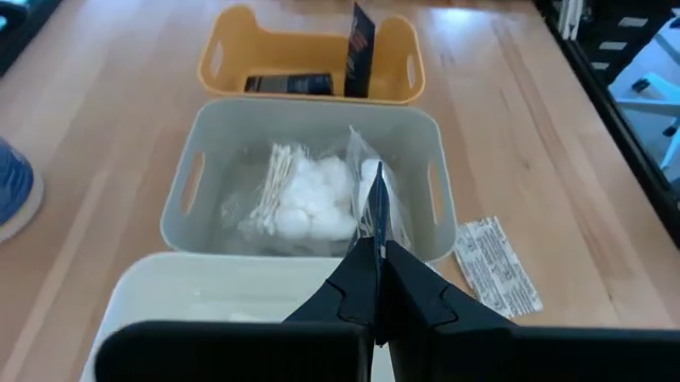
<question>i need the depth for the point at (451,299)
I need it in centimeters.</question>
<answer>The depth is 6.7 cm.</answer>
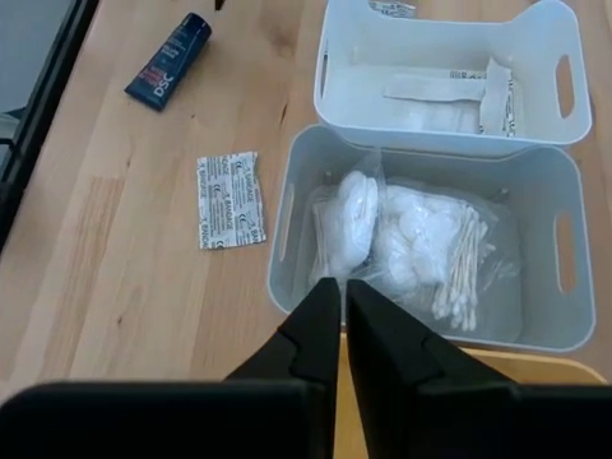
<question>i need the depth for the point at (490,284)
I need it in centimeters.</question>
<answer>The depth is 31.5 cm.</answer>
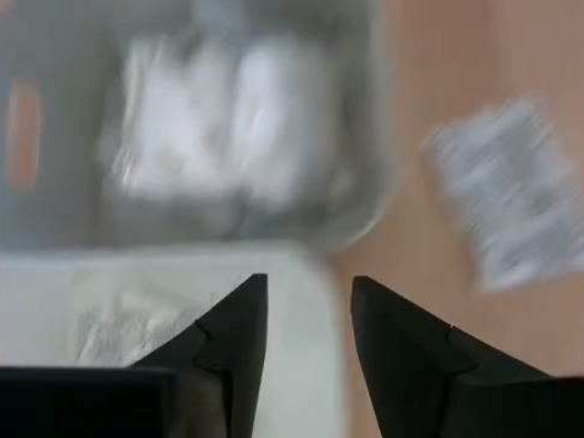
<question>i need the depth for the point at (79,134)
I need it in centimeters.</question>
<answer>The depth is 24.7 cm.</answer>
